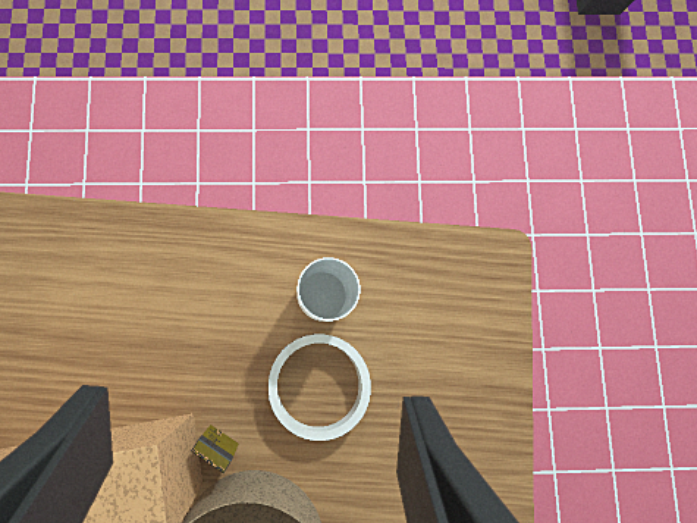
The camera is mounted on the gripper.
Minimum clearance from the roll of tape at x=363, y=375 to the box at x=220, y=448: 0.043 meters
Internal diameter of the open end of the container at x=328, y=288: 0.048 meters
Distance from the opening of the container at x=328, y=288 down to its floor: 0.080 meters
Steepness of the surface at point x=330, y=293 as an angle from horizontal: 0°
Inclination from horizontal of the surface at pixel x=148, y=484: 0°
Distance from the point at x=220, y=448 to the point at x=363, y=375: 0.137 meters
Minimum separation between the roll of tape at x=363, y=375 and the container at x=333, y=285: 0.012 meters
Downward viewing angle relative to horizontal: 80°
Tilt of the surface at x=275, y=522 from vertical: 90°
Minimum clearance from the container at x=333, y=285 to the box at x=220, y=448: 0.128 meters
